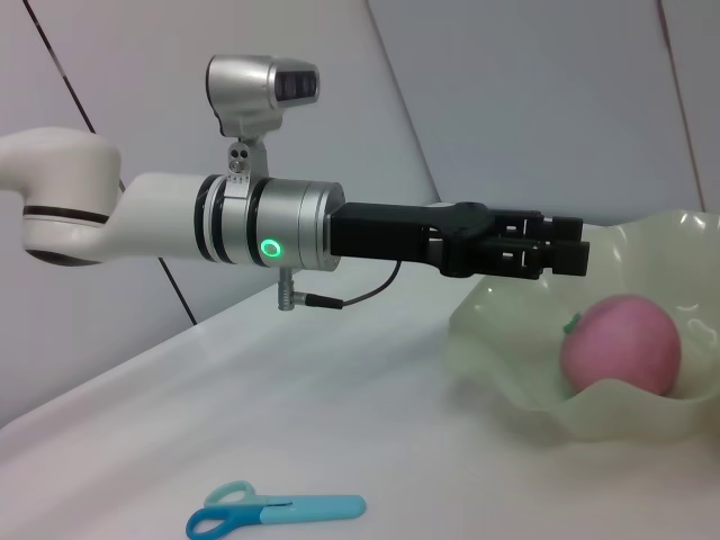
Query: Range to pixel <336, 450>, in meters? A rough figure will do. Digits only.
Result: 0.47
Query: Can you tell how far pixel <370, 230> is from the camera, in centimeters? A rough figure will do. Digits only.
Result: 40
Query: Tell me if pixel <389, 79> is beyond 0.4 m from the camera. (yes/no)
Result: yes
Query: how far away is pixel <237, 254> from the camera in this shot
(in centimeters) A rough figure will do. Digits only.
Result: 42
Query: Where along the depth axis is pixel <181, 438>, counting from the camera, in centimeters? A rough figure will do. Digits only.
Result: 56
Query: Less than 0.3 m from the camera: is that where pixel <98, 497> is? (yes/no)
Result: no
